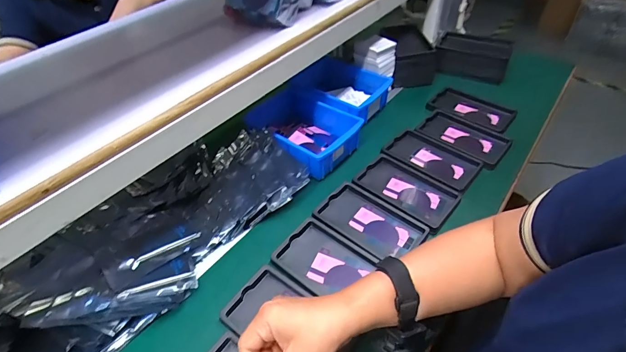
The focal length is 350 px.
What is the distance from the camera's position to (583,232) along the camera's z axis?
26.3 centimetres

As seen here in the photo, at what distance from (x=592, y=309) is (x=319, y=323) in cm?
20.4

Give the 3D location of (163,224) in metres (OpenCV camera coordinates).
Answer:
(-0.229, 0.074, 0.529)

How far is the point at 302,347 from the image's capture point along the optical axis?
0.310 m

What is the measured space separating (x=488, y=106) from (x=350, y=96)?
28.8cm

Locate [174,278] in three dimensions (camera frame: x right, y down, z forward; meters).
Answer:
(-0.184, 0.137, 0.460)

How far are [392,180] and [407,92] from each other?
29.3 cm

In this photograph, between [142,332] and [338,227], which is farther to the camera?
[338,227]

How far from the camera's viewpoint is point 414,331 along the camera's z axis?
354 mm

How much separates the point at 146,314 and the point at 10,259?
168 mm

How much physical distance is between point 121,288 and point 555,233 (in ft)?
1.580

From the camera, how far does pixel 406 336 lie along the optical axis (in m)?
0.346

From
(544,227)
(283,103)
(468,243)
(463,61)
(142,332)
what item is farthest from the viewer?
(463,61)

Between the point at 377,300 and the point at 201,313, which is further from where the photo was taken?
the point at 201,313

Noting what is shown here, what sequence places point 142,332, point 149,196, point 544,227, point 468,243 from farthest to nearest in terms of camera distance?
point 149,196 > point 142,332 > point 468,243 > point 544,227

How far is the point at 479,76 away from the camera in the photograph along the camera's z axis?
82.2 centimetres

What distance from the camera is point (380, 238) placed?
1.734ft

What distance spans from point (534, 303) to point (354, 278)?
238 millimetres

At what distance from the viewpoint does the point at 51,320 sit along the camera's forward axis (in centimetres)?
39.7

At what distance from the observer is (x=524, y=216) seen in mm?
338

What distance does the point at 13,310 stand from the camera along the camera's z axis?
0.404 m

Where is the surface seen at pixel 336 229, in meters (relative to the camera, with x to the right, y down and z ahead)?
(0.035, 0.081, 0.522)

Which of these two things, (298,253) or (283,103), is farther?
(283,103)
